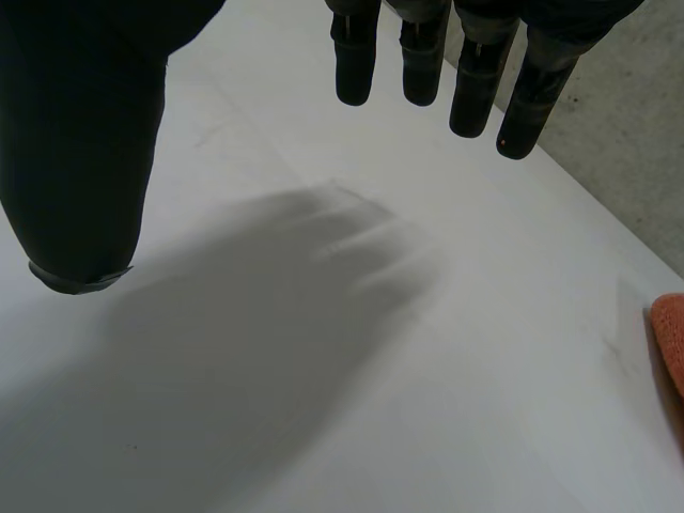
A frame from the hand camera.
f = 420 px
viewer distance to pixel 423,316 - 214 mm
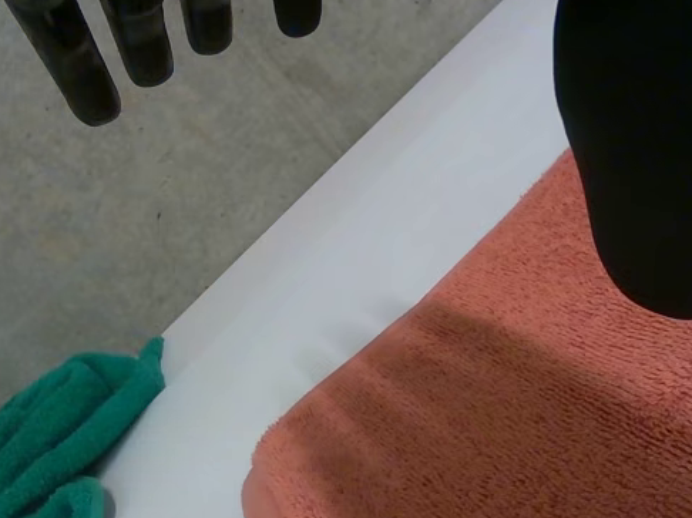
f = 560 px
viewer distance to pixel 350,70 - 680 mm
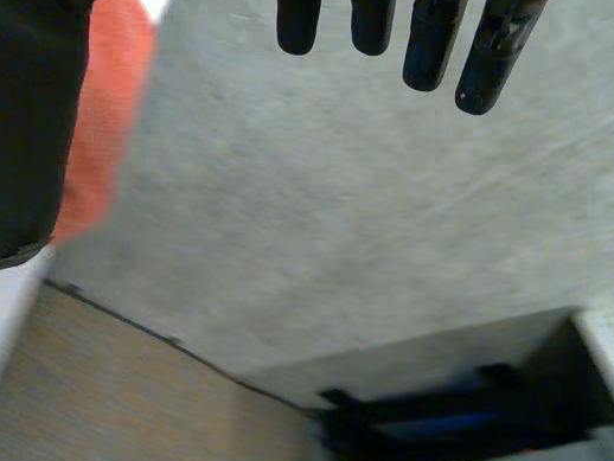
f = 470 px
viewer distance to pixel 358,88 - 632 mm
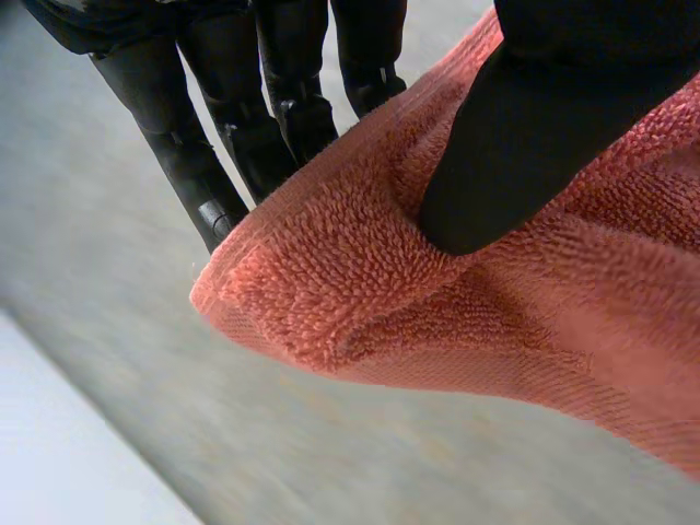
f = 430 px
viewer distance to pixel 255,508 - 570 mm
